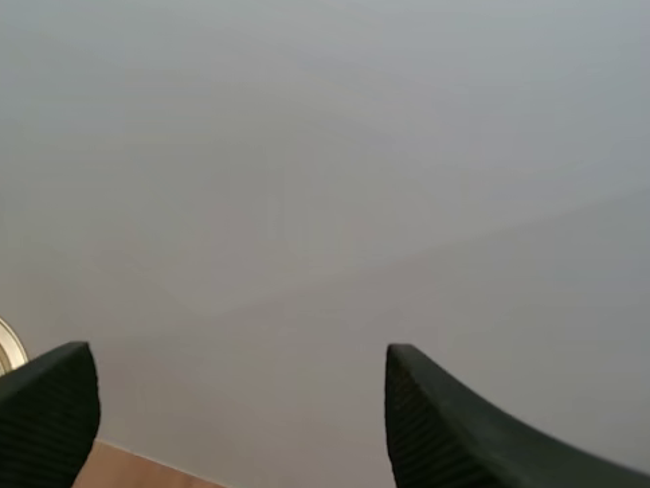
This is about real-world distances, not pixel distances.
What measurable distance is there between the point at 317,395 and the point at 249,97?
28.9 cm

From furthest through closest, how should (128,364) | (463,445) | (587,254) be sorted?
1. (128,364)
2. (587,254)
3. (463,445)

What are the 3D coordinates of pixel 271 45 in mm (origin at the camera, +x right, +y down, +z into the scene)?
(-38, -144, 370)

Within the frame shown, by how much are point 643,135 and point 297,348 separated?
324 millimetres

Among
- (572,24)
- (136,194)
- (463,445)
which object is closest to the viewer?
(463,445)

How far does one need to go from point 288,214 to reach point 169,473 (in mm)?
352

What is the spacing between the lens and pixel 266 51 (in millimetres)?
372

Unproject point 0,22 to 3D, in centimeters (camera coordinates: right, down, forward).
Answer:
(-25.9, -17.7, 39.4)

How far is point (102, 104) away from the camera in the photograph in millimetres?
410

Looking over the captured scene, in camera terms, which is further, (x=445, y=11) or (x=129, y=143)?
(x=129, y=143)

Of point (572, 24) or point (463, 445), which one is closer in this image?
point (463, 445)

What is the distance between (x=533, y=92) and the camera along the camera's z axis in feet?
1.180

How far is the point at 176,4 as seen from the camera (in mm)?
367

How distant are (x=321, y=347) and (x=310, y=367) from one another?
27 millimetres

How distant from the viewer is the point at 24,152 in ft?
1.449

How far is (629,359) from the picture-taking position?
1.444 feet

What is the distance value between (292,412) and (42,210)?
0.308 m

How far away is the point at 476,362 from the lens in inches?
18.27

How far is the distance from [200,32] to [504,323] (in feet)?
1.096

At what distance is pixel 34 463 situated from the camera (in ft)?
0.289

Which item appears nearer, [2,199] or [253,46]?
[253,46]

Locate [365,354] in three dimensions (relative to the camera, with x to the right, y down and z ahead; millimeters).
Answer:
(37, 100, 478)

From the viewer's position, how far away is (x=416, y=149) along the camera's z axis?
38.9cm
